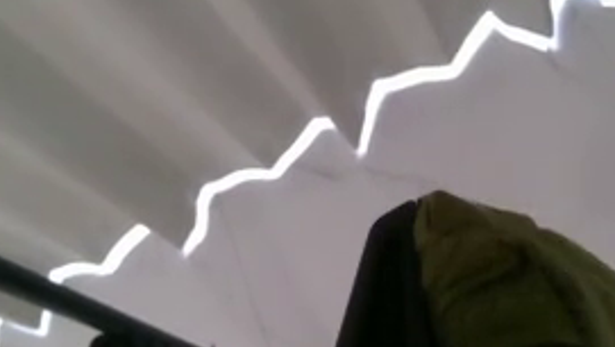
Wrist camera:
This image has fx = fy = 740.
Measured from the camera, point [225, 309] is 4.7 feet away.
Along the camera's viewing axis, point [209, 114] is 4.4 feet out.
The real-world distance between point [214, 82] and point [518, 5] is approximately 1.9 feet.
